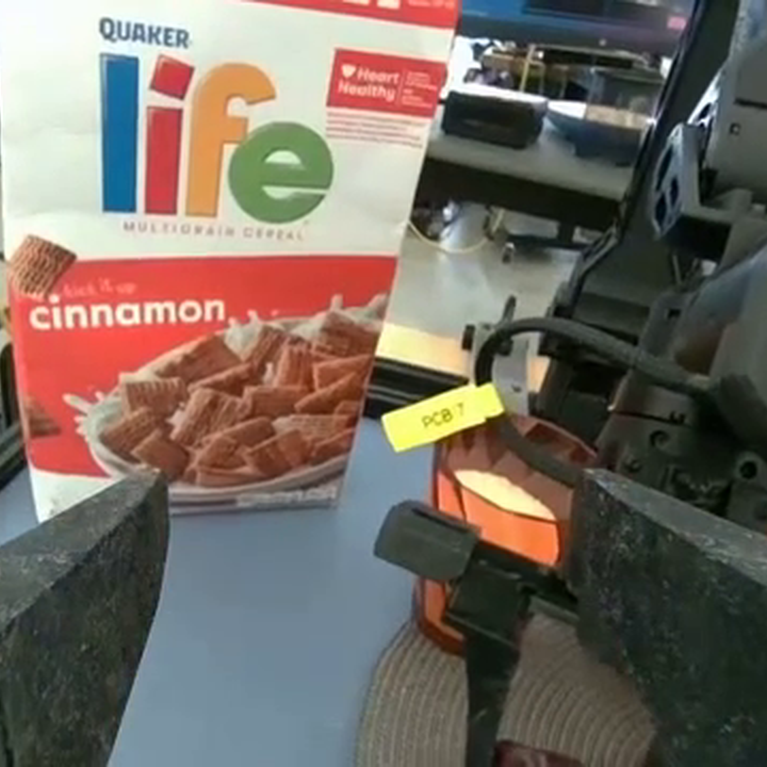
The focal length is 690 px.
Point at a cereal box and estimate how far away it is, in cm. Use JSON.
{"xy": [216, 120], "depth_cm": 30.2}
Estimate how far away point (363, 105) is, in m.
0.31
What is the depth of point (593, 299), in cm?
48.1
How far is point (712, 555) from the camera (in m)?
0.07
